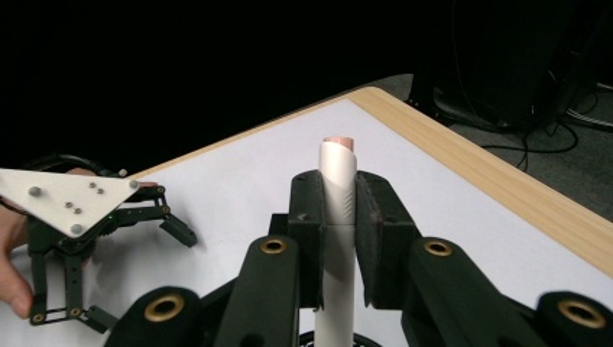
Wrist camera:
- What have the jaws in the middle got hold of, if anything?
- They are gripping a white, stick-like cylinder with a pinkish tip.
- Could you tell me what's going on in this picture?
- A black gripper holds an upright white cylindrical object over a white-topped table with wooden edging, while a hand is beside another black claw-like device with a white plate on the left.
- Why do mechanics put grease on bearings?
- To reduce friction and wear
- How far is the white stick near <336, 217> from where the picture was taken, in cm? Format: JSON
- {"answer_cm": 9.8}
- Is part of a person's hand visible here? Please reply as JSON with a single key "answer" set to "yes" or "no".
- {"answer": "yes"}
